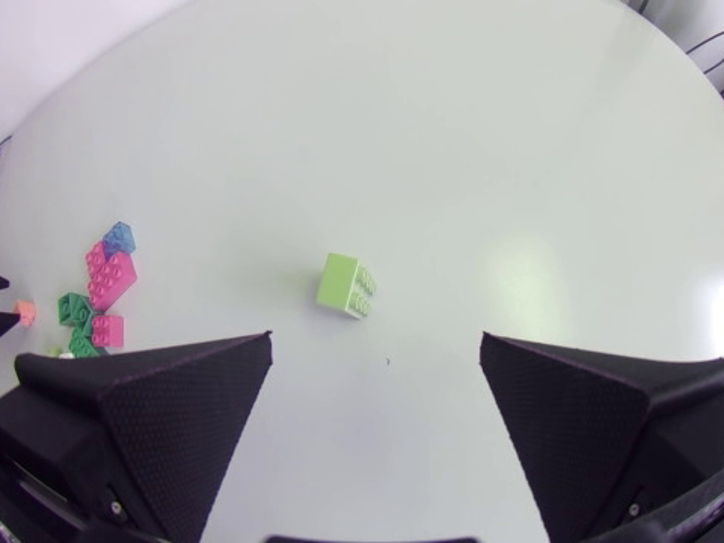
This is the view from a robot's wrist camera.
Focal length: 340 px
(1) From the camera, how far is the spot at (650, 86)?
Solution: 25.5 centimetres
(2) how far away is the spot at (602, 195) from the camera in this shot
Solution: 24.2 centimetres
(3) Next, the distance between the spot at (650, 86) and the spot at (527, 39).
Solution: 16.9 centimetres
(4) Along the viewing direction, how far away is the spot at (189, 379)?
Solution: 7.2 centimetres
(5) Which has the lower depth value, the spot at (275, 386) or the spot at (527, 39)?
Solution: the spot at (275, 386)
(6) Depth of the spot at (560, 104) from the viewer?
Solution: 26.6 centimetres
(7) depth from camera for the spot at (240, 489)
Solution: 23.5 centimetres
